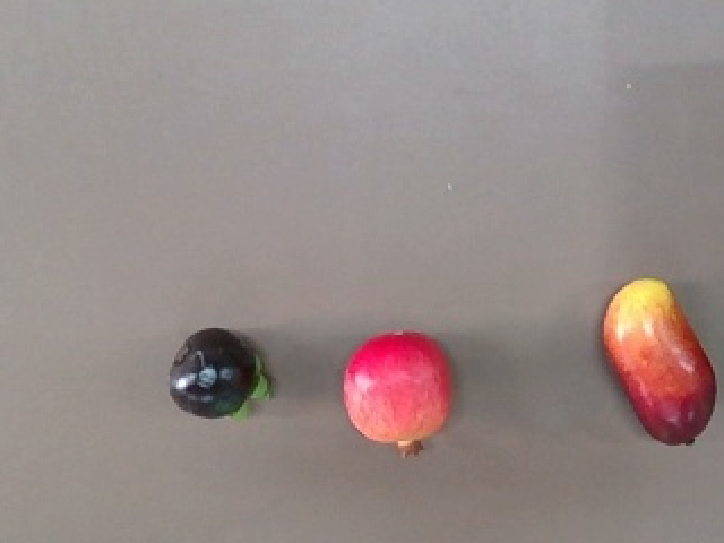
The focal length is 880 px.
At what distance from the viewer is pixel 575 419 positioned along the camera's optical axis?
650mm

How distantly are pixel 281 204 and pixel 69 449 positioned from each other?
0.251 metres

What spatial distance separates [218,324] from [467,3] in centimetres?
29.5

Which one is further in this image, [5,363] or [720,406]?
[5,363]

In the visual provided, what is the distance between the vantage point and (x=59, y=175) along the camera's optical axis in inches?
25.98

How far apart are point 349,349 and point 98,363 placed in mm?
188

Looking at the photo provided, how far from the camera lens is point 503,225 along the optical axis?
2.064 feet

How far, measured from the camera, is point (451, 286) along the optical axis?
642mm

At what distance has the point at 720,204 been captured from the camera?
0.610 meters

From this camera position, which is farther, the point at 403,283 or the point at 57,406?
the point at 57,406

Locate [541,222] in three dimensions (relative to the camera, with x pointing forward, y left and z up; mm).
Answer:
(626, -131, 35)

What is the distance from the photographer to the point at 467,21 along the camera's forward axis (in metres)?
0.605

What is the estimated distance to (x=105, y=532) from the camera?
2.326 feet

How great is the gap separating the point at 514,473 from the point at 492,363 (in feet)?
0.292

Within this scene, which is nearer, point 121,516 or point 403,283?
point 403,283

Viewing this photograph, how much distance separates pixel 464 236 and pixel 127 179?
0.247 meters

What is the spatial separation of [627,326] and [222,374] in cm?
28.1

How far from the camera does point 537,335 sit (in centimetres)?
64.1

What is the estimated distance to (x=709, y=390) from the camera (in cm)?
59.1

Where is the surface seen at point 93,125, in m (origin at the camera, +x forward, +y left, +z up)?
(0.650, 0.190, 0.105)

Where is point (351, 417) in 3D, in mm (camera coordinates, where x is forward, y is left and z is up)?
(612, 6, -100)
